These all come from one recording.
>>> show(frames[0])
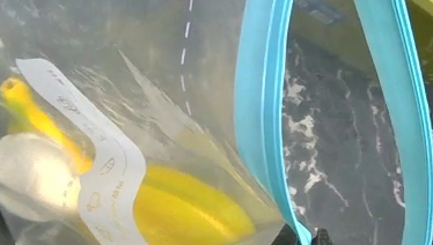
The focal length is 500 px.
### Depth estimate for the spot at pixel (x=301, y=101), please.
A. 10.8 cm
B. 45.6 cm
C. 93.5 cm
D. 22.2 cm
B. 45.6 cm

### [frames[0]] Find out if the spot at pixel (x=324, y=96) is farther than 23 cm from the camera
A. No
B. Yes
B. Yes

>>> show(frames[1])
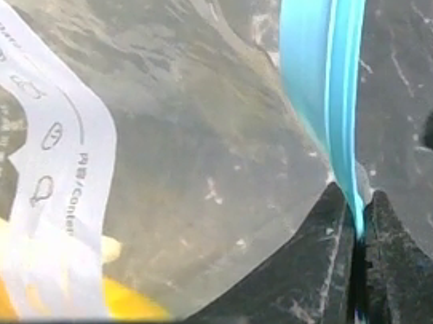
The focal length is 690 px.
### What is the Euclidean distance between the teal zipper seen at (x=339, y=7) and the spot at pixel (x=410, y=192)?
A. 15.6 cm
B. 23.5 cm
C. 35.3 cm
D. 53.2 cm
C. 35.3 cm

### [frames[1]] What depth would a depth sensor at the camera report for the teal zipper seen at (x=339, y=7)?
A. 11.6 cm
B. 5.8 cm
A. 11.6 cm

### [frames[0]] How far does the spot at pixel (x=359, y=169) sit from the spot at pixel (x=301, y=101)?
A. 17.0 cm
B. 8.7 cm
B. 8.7 cm

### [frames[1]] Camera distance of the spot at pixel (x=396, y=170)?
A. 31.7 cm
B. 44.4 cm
B. 44.4 cm

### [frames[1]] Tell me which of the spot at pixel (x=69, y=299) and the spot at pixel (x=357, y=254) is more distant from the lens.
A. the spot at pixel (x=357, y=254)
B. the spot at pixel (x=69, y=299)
B. the spot at pixel (x=69, y=299)

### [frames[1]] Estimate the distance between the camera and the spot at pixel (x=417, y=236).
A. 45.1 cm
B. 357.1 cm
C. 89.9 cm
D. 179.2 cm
A. 45.1 cm

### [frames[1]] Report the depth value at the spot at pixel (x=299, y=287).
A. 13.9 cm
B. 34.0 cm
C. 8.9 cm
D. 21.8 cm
C. 8.9 cm

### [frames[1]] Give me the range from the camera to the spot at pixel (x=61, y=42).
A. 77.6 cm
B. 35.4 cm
B. 35.4 cm

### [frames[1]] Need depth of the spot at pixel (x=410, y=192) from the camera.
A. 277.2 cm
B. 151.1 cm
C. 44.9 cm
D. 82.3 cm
C. 44.9 cm

